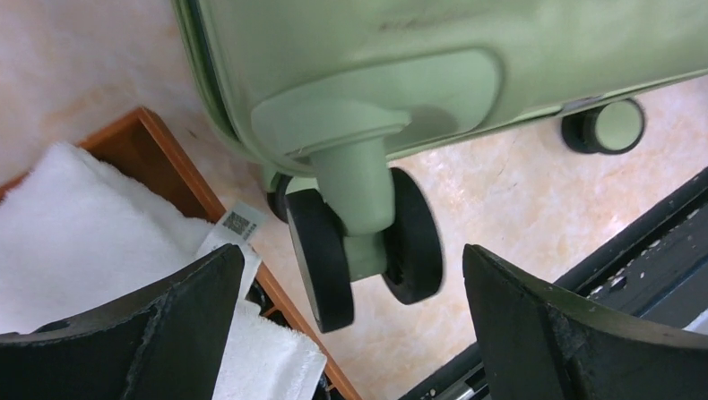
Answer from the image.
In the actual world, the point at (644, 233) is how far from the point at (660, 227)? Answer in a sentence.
The real-world distance between the point at (644, 233) and the point at (660, 227) is approximately 2.3 cm.
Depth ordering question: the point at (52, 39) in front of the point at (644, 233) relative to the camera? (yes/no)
Yes
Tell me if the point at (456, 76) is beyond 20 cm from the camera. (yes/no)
No
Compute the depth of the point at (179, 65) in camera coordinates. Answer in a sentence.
By my estimate, the point at (179, 65) is 30.8 cm from the camera.
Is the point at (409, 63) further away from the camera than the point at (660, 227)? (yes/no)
No
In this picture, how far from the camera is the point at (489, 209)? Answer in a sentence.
In camera coordinates, the point at (489, 209) has a depth of 39.0 cm.
